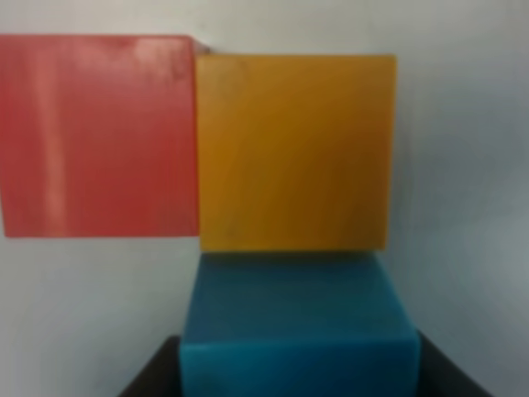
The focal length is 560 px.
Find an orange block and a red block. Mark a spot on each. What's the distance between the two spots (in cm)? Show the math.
Orange block: pixel (295, 128), depth ≈ 12.1 cm
Red block: pixel (93, 112), depth ≈ 12.0 cm
Difference across the image ≈ 4.3 cm
Depth difference = 12.1 − 12.0 = 0.1 cm
Straight-line distance = √(difference across the image² + depth difference²) = √(4.3² + 0.1²) = 4.3 cm
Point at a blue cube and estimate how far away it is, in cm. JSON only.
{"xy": [301, 344], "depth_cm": 9.6}
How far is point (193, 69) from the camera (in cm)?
11.9
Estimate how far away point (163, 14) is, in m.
0.144
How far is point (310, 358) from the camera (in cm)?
9.7
